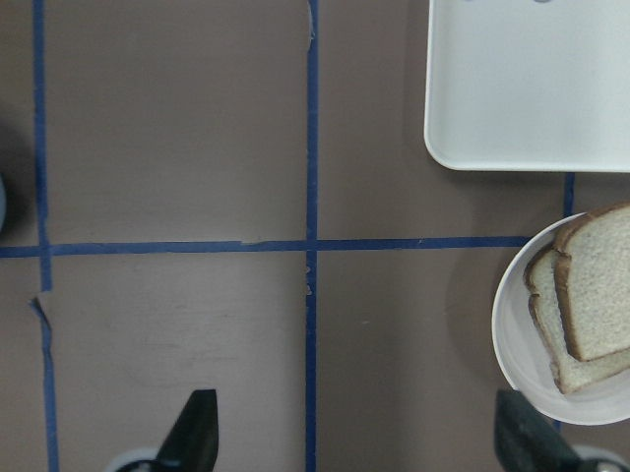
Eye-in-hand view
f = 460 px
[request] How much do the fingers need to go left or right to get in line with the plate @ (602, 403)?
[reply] 261 mm to the right
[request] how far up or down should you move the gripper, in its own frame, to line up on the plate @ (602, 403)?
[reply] 131 mm down
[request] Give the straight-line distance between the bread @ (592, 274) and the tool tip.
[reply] 331 mm
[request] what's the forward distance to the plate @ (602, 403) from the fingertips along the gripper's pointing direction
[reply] 262 mm
